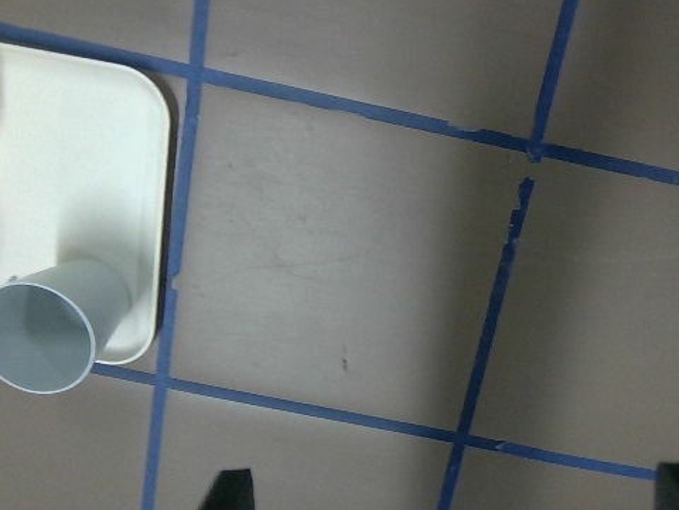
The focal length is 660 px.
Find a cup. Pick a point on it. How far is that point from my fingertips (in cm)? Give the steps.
Where the fingertips would meet: pixel (450, 480), depth: about 16.0 cm
Cup: pixel (45, 326), depth: about 47.1 cm
Ahead = object depth - fingertip depth = 47.1 - 16.0 = 31.1 cm
Right of the fingertips: about -26.7 cm
Down from the fingertips: about 0.1 cm
Distance = sqrt(ahead^2 + right^2 + down^2) = sqrt(31.1^2 + (-26.7)^2 + 0.1^2) = 41.0 cm
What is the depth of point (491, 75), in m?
0.45
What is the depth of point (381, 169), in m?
0.47
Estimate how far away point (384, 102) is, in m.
0.46
